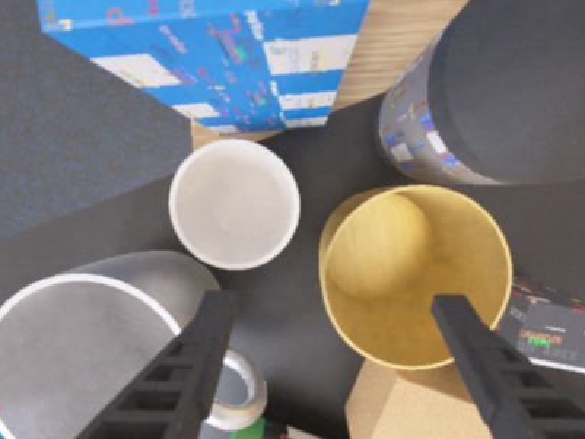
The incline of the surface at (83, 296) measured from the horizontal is 84 deg.
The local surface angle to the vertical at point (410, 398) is 90 deg.
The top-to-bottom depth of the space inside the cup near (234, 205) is 4.0cm.
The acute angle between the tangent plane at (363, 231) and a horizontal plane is 0 deg.
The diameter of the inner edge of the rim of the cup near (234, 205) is 5.9cm.
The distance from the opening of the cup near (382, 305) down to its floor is 7.6cm.
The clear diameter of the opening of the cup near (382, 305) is 7.6cm.
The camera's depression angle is 84 deg.
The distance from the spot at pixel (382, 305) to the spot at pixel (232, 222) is 10.7cm.
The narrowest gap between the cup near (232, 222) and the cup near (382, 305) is 1.5cm.
